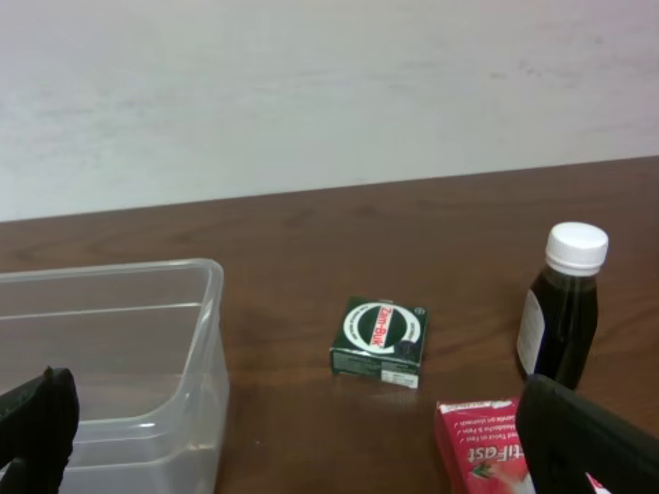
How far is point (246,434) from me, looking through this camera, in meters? ~0.284 m.
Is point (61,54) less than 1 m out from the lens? Yep.
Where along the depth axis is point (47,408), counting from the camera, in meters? ~0.080 m.
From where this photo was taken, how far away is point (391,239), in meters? ~0.485 m.
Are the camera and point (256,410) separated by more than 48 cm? Nope.
